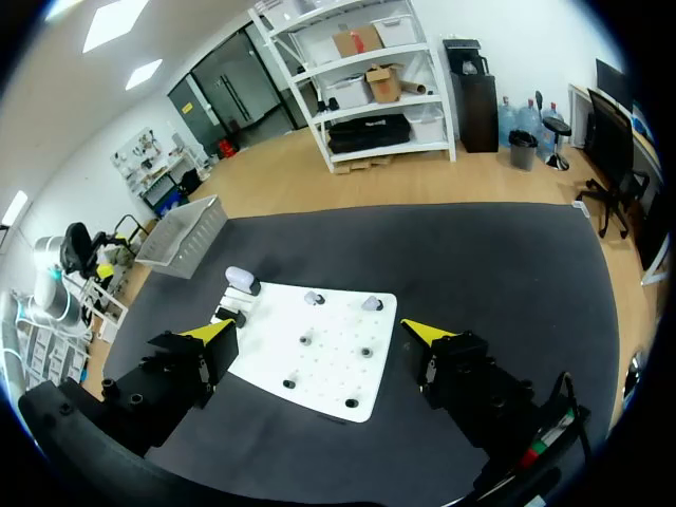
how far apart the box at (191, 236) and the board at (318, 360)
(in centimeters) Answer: About 43.1 centimeters.
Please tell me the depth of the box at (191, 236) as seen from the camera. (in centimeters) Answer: 48.3 centimeters.
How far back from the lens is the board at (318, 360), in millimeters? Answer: The depth is 245 millimeters.
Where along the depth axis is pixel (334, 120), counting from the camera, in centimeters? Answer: I'd estimate 201.4 centimeters.
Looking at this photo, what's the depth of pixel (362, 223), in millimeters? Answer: Somewhere near 382 millimeters.
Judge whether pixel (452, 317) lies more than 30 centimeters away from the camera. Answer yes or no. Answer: No
